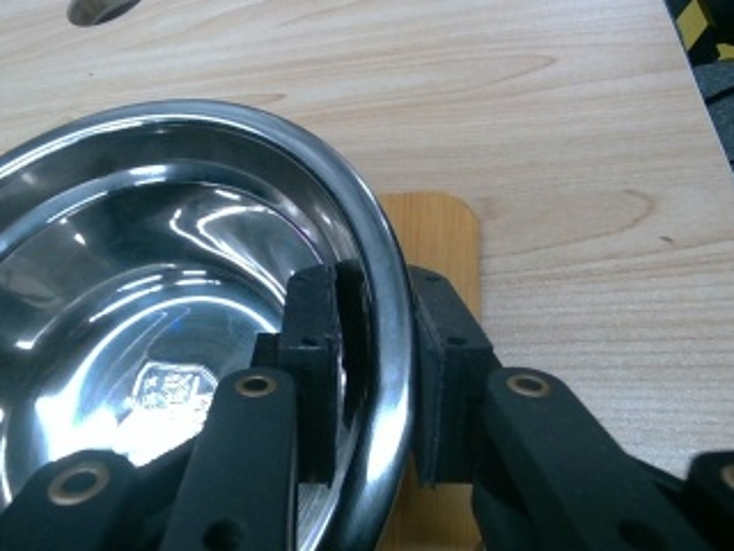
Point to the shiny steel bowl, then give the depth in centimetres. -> (122, 320), 13.3 centimeters
